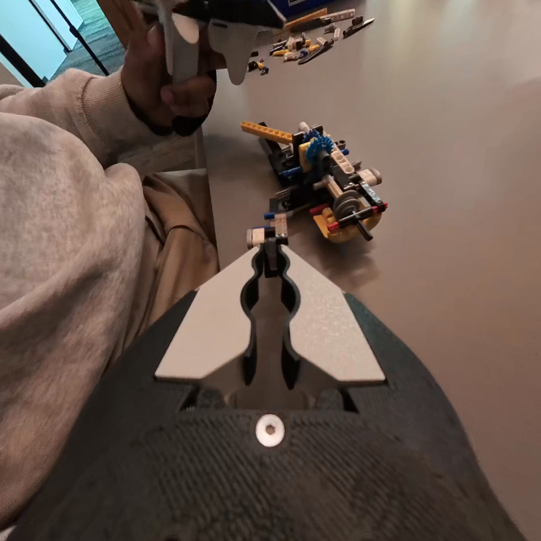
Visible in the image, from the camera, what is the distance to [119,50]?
10.010ft

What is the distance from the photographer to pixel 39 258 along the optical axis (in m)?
0.158

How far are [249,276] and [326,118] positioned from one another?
0.863 feet

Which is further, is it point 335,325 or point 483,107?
point 483,107

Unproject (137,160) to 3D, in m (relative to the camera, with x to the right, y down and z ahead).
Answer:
(-0.944, -0.783, 1.666)

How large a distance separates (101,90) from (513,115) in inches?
16.68

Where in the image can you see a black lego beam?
[271,260]

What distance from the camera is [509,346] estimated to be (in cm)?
13.5

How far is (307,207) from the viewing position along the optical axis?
218 mm

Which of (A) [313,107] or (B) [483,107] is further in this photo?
(A) [313,107]

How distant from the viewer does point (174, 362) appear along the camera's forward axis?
68 millimetres

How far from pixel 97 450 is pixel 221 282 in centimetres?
6.1

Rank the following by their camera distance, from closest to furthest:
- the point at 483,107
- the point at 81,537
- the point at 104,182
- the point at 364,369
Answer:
the point at 81,537, the point at 364,369, the point at 104,182, the point at 483,107

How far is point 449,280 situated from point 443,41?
348mm

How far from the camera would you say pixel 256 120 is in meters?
0.307

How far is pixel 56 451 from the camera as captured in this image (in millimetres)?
156

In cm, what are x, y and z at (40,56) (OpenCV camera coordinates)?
(-312.0, -290.5, 316.8)

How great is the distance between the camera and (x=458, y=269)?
6.39 inches
